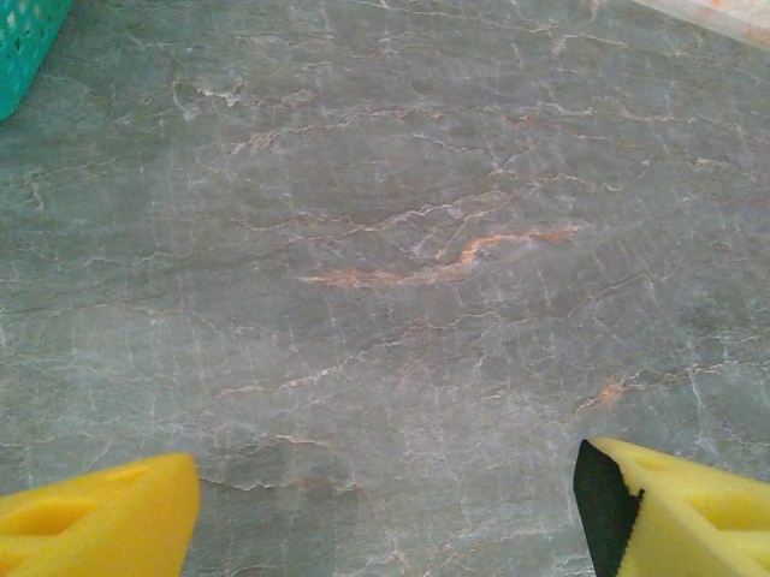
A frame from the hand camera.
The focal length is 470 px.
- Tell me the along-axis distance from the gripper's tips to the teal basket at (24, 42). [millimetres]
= 176
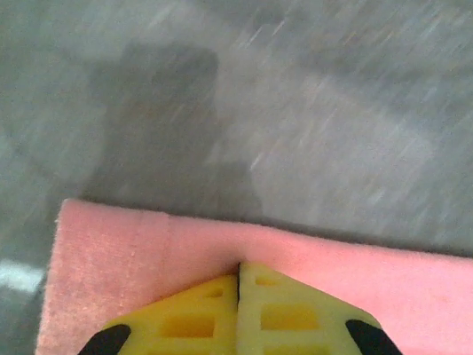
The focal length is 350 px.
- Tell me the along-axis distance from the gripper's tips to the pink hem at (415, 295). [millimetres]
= 8
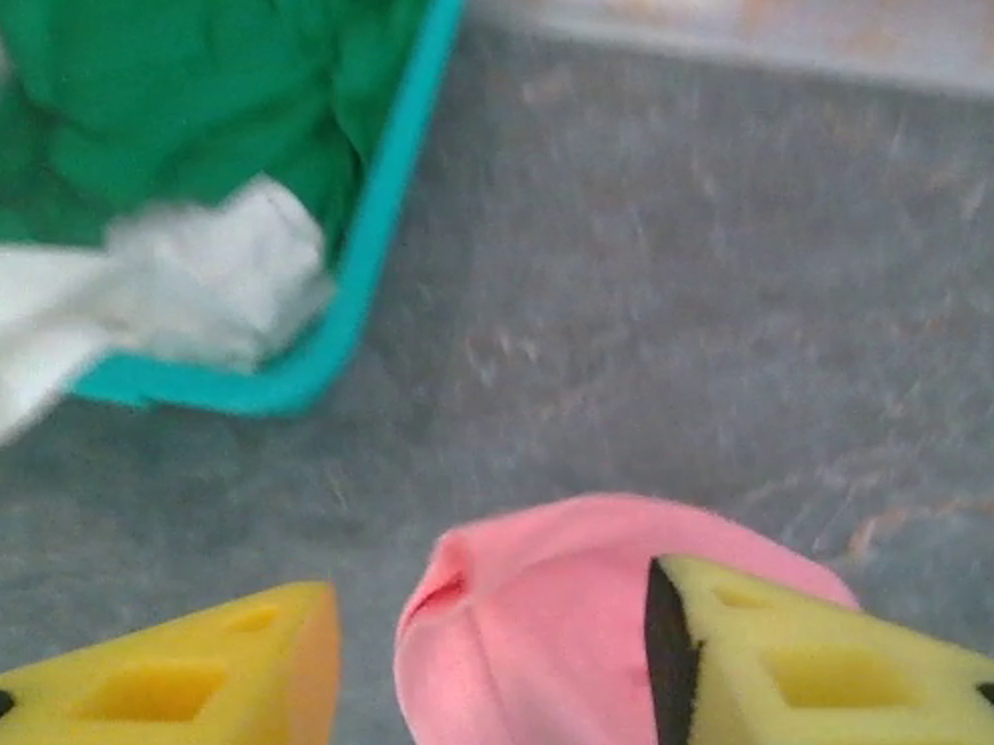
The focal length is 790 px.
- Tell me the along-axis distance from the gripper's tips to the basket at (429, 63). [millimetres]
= 270
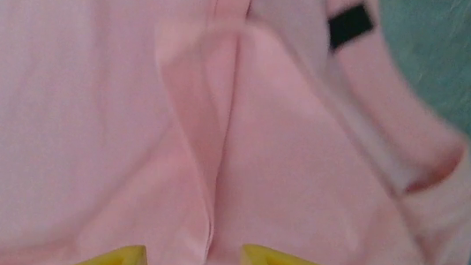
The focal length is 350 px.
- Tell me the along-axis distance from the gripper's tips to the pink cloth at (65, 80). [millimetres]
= 137
